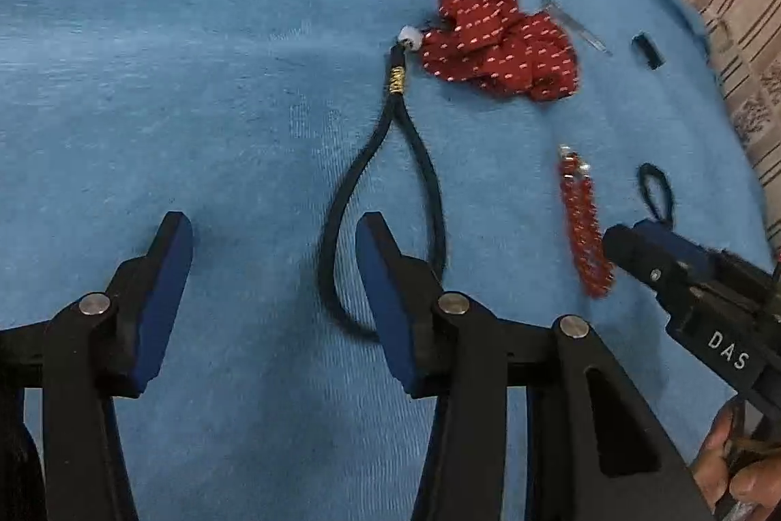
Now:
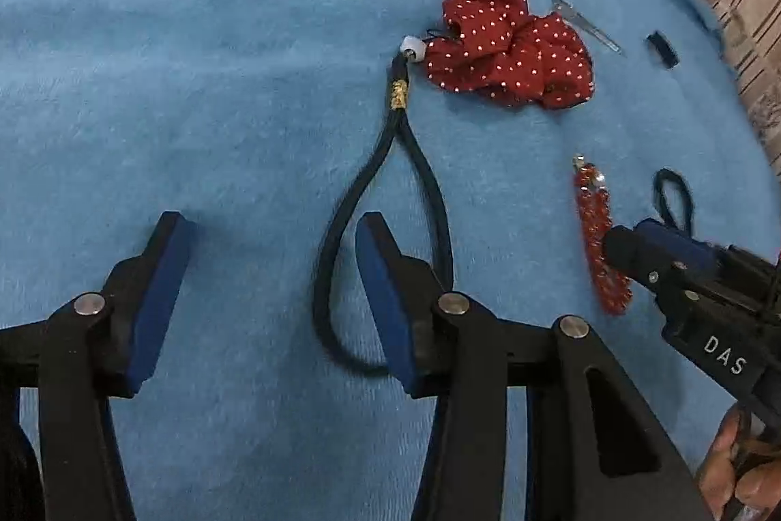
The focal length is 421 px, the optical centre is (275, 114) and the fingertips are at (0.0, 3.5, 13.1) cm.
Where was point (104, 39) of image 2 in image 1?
[115, 21]
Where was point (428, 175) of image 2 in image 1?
[424, 157]
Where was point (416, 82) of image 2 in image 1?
[412, 70]
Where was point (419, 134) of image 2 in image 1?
[415, 119]
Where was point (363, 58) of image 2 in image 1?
[363, 46]
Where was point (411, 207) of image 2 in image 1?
[408, 187]
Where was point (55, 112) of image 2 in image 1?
[67, 92]
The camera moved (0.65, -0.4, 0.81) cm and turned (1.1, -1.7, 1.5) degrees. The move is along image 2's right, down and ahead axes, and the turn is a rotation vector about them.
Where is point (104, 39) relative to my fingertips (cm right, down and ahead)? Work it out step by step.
In image 1: (115, 21)
Lens distortion: too large to triangulate
Depth ≈ 15.0 cm
Right of the camera ≈ -6.6 cm
Down from the camera ≈ -2.9 cm
Offset = (right, down, depth) - fingertips = (-6.6, -2.9, 15.0) - (0.0, 3.5, 13.1) = (-6.6, -6.4, 1.9) cm
Between the fingers? no
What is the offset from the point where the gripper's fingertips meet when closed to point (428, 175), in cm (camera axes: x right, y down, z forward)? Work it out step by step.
In image 1: (424, 157)
Lens distortion: too large to triangulate
Depth ≈ 14.8 cm
Right of the camera ≈ 5.7 cm
Down from the camera ≈ 2.3 cm
Offset = (right, down, depth) - fingertips = (5.7, 2.3, 14.8) - (0.0, 3.5, 13.1) = (5.7, -1.2, 1.7) cm
Between the fingers? no
